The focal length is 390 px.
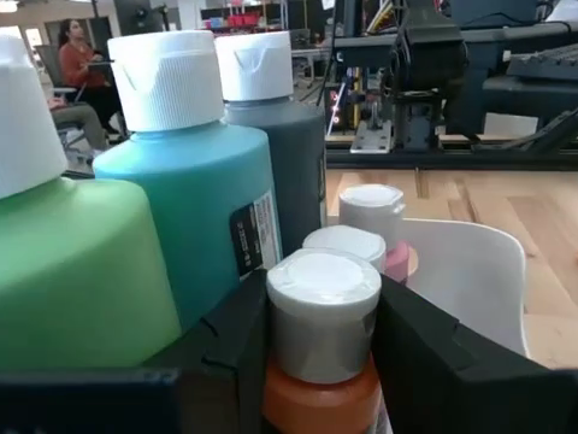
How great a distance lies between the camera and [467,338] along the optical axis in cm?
6.8

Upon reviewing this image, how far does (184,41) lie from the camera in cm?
9.7

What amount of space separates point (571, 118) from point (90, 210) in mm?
518

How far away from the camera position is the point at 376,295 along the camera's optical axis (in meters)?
0.087

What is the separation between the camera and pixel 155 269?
0.227 feet

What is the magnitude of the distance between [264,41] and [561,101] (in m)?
0.658

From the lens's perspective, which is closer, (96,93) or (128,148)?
(128,148)

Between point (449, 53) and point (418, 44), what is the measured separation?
0.129 feet

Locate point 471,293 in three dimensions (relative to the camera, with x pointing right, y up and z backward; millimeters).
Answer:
(79, -33, -169)

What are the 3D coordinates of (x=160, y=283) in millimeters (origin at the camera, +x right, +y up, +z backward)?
(-23, -12, -70)

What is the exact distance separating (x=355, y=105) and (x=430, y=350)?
1146 mm

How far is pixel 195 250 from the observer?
99 mm

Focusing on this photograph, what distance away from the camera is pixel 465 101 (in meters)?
0.754

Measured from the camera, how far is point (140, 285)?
0.063m

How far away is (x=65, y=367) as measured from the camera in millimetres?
52

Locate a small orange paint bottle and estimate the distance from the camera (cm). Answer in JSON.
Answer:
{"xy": [322, 391], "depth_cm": 8.7}

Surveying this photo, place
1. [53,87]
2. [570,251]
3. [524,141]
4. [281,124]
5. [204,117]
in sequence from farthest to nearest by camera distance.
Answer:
[53,87], [524,141], [570,251], [281,124], [204,117]

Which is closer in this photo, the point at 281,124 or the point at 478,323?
the point at 281,124
